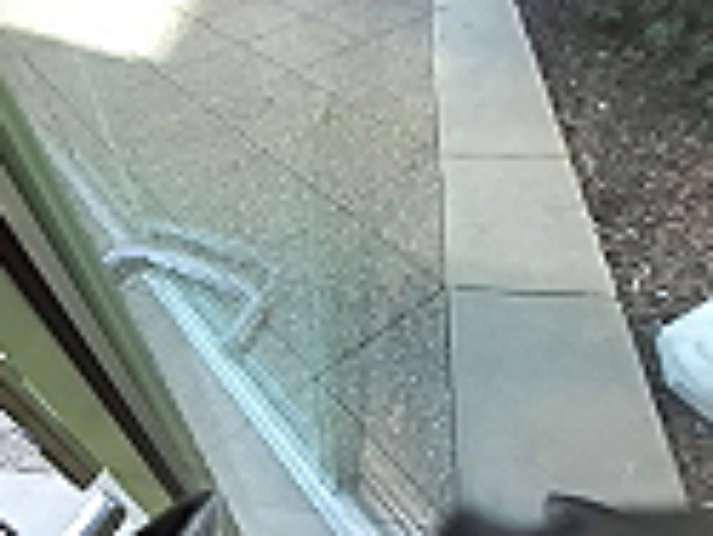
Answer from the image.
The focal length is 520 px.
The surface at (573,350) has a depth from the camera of 1.26 m.
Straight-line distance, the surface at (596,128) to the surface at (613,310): 0.74 m.
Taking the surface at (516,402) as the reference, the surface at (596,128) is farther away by 0.59 m.
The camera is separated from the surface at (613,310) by 1.33 m.
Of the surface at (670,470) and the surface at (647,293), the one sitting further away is the surface at (647,293).
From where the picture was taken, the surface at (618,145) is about 1.72 m away.
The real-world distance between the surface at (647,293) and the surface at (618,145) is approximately 0.57 m.
